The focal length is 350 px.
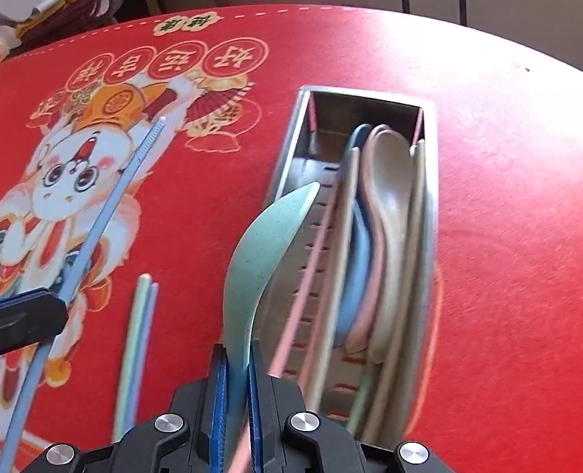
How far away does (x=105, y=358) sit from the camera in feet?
0.648

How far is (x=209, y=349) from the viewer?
0.197m

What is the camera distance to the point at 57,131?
1.067 ft

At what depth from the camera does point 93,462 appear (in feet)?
0.191

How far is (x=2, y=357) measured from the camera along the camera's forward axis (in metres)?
0.201

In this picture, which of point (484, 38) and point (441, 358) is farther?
point (484, 38)

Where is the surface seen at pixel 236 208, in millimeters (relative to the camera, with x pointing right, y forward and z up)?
(-38, 243, 20)

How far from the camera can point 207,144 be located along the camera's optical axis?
277 mm

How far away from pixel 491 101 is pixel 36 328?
15.07 inches

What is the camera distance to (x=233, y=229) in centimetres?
23.5

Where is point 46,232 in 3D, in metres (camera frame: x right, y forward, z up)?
(-0.217, 0.255, 0.009)

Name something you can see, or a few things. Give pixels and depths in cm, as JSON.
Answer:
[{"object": "pale green spoon", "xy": [270, 249], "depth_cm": 10.5}]

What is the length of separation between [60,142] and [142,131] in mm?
115

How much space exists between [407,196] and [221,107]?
0.184m

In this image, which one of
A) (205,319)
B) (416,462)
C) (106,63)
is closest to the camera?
(416,462)

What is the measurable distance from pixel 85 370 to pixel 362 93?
275 mm

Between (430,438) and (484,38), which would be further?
(484,38)

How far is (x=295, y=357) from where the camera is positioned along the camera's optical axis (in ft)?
0.623
